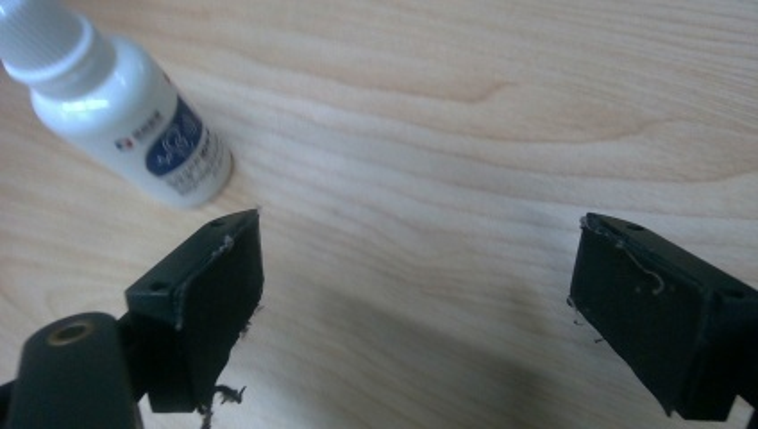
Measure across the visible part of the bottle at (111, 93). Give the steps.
Actual size ≈ 3.0 cm
Opposite edges: (76, 147), (141, 48)
Size in the image = √((141 − 76)² + (147 − 48)²) = 118 px
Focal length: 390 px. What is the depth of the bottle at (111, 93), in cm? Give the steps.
Distance = focal length × actual size / size in the image = 390 × 3.0 / 118 = 9.9 cm
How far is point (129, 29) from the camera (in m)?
0.17
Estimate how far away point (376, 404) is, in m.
0.11
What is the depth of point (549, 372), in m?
0.11
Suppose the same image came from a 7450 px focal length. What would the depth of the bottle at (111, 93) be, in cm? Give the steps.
Distance = focal length × actual size / size in the image = 7450 × 3.0 / 118 = 189.4 cm
